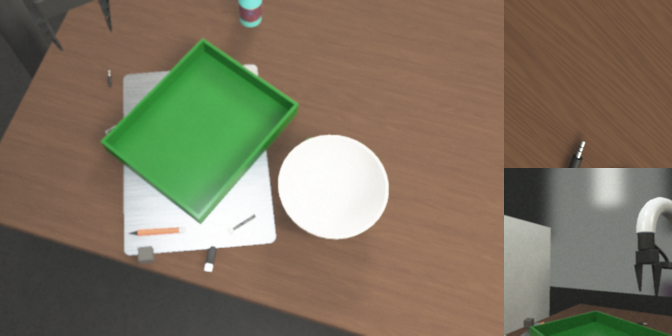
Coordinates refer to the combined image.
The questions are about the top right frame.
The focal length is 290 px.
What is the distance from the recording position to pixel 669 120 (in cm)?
21.6

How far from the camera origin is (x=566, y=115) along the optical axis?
209 millimetres

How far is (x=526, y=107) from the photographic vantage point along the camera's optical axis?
0.672 feet

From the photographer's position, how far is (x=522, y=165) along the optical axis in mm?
217

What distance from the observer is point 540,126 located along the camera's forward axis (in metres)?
0.210

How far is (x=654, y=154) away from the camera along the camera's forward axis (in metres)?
0.223

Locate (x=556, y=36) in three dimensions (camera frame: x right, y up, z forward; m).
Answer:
(-0.021, 0.031, 0.193)

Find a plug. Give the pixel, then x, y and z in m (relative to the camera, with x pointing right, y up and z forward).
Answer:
(574, 165), at (-0.010, -0.059, 0.212)

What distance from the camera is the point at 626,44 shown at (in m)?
0.199

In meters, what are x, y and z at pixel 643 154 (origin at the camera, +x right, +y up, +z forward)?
(0.041, -0.052, 0.222)

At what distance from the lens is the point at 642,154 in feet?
0.729
